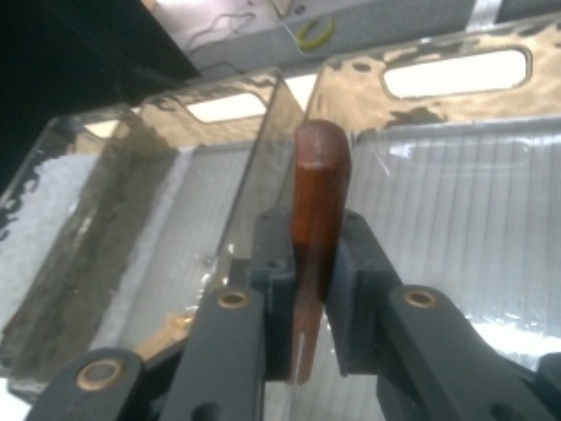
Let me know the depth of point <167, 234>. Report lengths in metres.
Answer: I'd say 0.369 metres.
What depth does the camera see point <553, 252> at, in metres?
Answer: Roughly 0.213 metres.
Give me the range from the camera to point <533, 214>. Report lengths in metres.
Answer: Approximately 0.227 metres.
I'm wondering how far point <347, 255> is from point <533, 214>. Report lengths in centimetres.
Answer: 20.0 centimetres or so.
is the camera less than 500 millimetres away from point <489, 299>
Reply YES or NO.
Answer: YES.
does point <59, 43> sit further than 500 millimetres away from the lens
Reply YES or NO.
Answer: YES.
